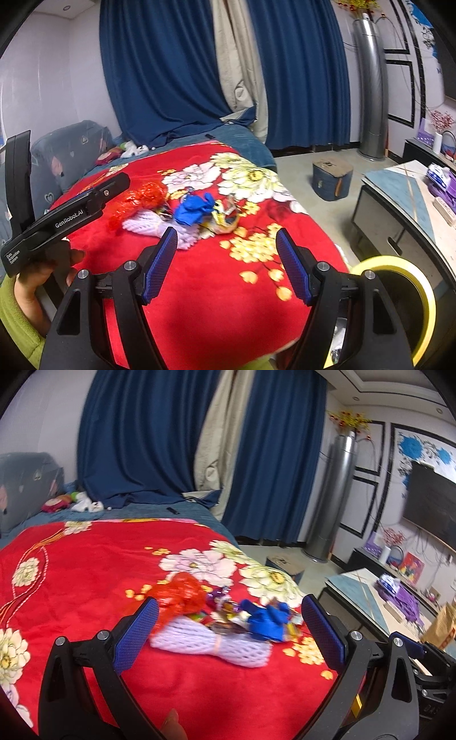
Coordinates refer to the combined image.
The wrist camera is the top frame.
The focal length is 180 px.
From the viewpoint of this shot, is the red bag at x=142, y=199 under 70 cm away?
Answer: Yes.
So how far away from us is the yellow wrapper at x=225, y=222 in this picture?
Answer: ~26.2 cm.
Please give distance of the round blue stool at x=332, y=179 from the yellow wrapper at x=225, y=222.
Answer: ~109.0 cm.
